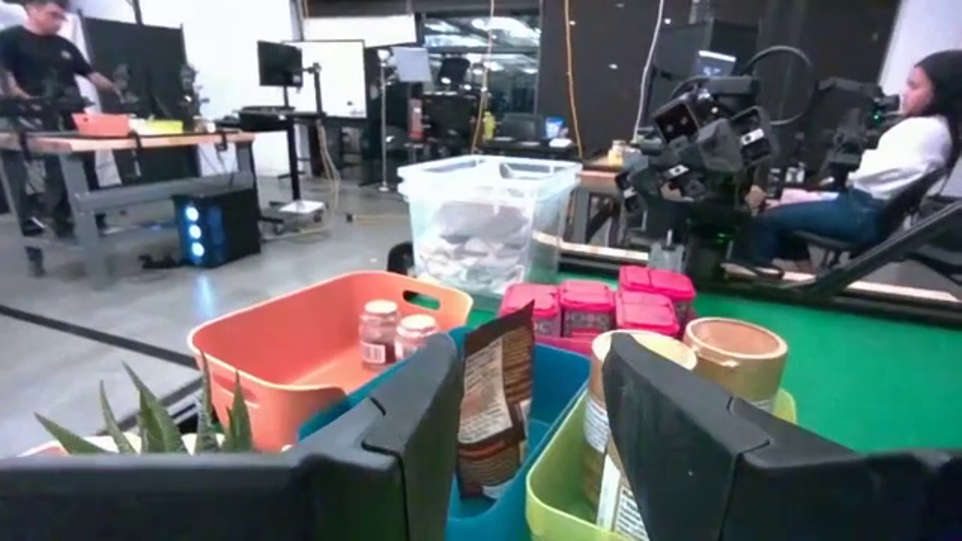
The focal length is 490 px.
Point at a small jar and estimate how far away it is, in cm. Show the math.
Pixel: (379, 317)
Endpoints: (376, 364), (380, 301)
Size in the image = √((380 - 376)² + (364 - 301)²) = 63 px
Real size ≈ 5.8 cm
Distance = focal length · real size / size in the image = 490 · 5.8 / 63 = 45.1 cm
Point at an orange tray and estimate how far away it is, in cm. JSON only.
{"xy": [286, 343], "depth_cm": 44.7}
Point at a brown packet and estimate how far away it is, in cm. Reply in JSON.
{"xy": [499, 344], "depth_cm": 26.2}
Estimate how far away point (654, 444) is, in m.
0.08
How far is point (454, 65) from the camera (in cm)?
391.4
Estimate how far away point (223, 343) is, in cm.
38.9
